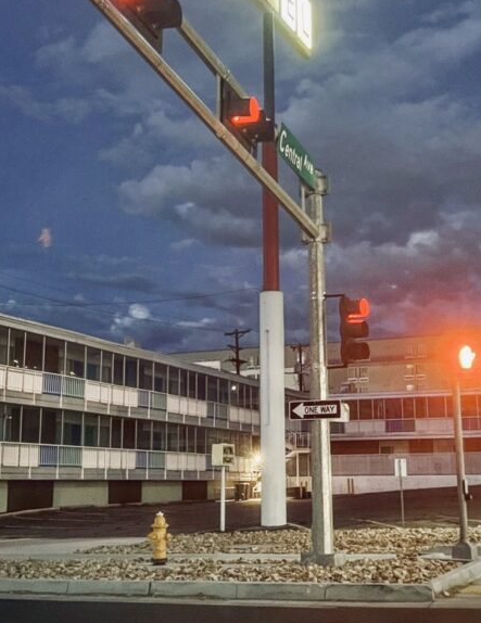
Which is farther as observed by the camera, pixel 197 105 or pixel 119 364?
pixel 119 364

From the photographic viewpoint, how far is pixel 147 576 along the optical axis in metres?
13.9

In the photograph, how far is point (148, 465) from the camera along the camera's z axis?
161ft

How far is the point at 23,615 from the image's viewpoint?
11323mm

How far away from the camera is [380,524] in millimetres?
25196

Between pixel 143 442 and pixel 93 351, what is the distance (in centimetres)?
673

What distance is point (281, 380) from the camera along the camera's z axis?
2341 cm

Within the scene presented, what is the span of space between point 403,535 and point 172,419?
31.4 metres

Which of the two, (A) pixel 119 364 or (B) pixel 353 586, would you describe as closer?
(B) pixel 353 586

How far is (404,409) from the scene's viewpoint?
76.9 metres

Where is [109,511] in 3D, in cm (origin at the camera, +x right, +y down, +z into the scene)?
(-556, 840, 3956)

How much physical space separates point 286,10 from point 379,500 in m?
26.3

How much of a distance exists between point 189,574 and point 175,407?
38157 millimetres

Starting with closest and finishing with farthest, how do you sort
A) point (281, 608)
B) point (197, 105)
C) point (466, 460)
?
point (197, 105)
point (281, 608)
point (466, 460)

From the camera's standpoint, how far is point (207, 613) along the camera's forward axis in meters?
11.0

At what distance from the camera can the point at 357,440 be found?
75.3 metres

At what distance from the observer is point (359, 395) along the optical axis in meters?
77.6

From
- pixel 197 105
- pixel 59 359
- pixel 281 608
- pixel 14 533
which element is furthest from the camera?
pixel 59 359

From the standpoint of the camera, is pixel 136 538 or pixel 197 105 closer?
pixel 197 105

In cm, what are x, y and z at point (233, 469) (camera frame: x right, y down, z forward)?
(-44, 1005, 6003)

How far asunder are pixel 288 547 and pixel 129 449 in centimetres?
2999

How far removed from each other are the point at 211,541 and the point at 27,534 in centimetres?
983

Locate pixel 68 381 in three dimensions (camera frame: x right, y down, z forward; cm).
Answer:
(-780, 316, 4196)
